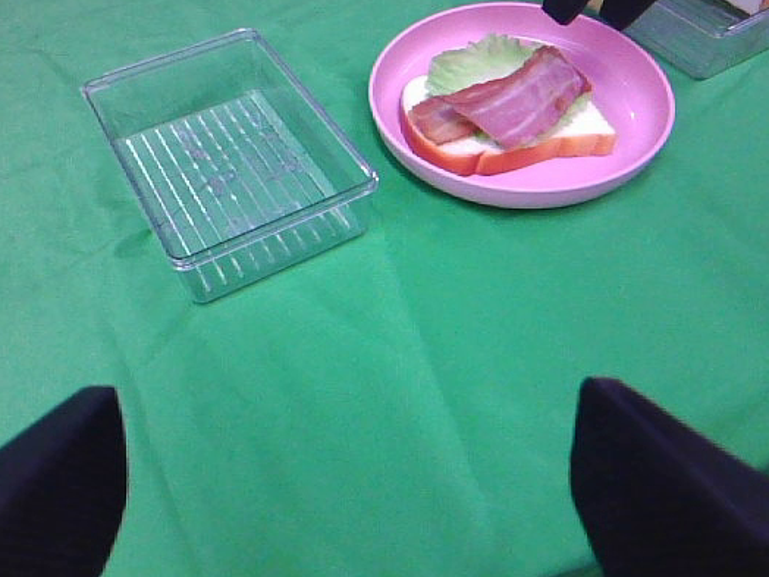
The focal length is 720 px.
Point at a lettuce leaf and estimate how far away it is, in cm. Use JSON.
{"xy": [490, 57], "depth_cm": 54.2}
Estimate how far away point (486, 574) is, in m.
0.33
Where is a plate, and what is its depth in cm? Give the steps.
Location: (634, 99)
Endpoints: (370, 104), (674, 104)
Size in pixels = 674 - 370 = 304 px
Actual size: about 20.7 cm
Depth = focal length * actual size / size in pixels = 720 * 20.7 / 304 = 49.0 cm
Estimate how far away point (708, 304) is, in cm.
42.7
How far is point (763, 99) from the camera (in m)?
0.54
